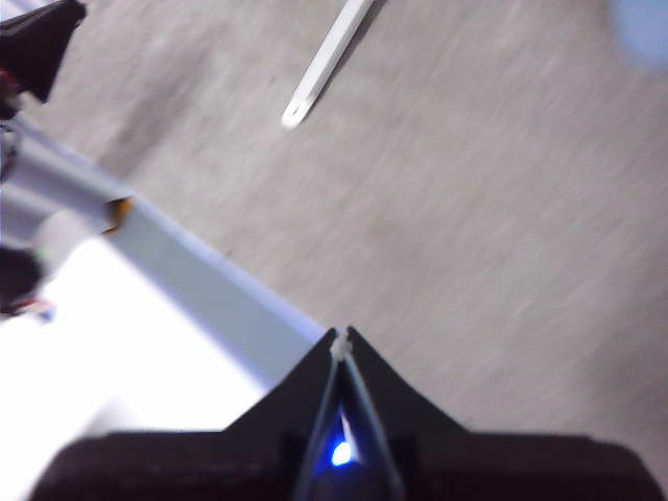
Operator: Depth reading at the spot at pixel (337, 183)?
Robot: The distance between the camera and the spot at pixel (337, 183) comes out to 35.0 cm.
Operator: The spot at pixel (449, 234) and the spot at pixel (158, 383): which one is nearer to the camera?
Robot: From the camera's viewpoint, the closer of the spot at pixel (449, 234) and the spot at pixel (158, 383) is the spot at pixel (449, 234).
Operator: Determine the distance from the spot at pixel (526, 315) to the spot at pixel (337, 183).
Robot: The vector from the spot at pixel (526, 315) to the spot at pixel (337, 183) has a length of 16.2 cm.
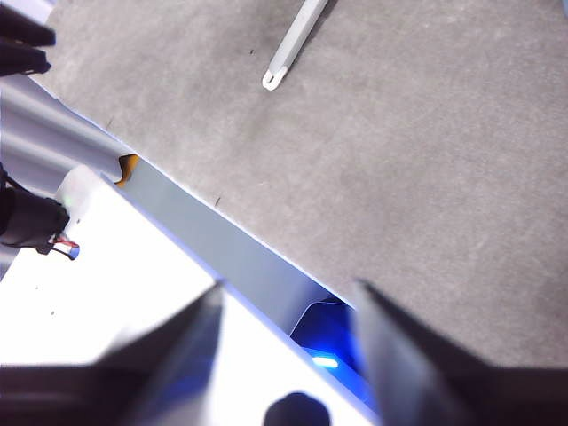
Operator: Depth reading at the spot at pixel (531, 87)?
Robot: The distance between the camera and the spot at pixel (531, 87) comes out to 26.3 cm.
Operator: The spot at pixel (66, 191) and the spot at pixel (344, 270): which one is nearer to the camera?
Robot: From the camera's viewpoint, the closer of the spot at pixel (66, 191) and the spot at pixel (344, 270) is the spot at pixel (344, 270).
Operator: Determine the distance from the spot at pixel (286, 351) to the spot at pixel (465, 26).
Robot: The vector from the spot at pixel (286, 351) to the spot at pixel (465, 26) has a length of 27.4 cm.
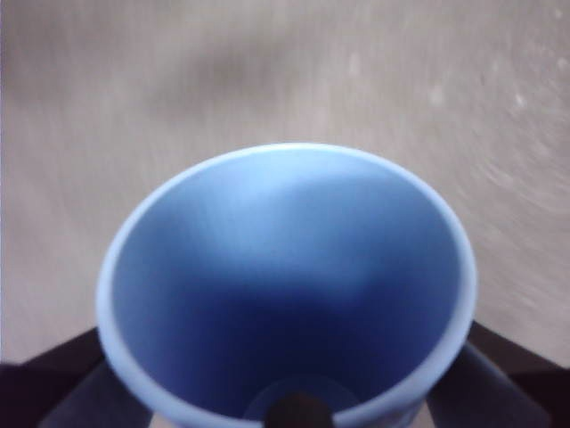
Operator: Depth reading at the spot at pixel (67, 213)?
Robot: The distance between the camera and the spot at pixel (67, 213) comes out to 22.4 cm.
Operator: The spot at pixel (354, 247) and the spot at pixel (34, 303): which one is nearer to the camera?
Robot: From the camera's viewpoint, the closer of the spot at pixel (354, 247) and the spot at pixel (34, 303) is the spot at pixel (354, 247).
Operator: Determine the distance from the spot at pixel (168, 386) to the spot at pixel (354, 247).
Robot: The vector from the spot at pixel (168, 386) to the spot at pixel (354, 247) has a length of 6.0 cm.
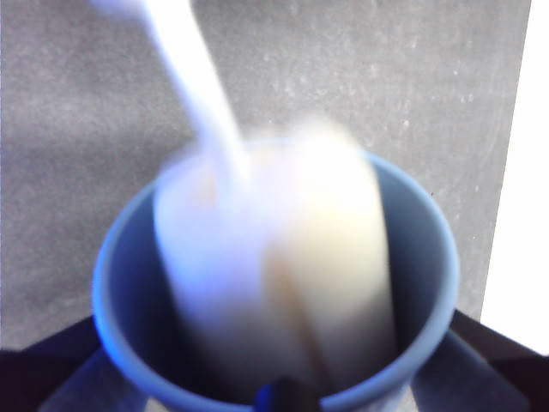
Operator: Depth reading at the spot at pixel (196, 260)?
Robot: The distance between the camera and the spot at pixel (196, 260) comes out to 9.5 cm.
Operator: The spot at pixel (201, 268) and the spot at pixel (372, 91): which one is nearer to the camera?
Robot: From the camera's viewpoint, the closer of the spot at pixel (201, 268) and the spot at pixel (372, 91) is the spot at pixel (201, 268).
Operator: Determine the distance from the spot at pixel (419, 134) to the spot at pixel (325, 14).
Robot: The vector from the spot at pixel (419, 134) to the spot at pixel (325, 14) has a length of 19.5 cm.
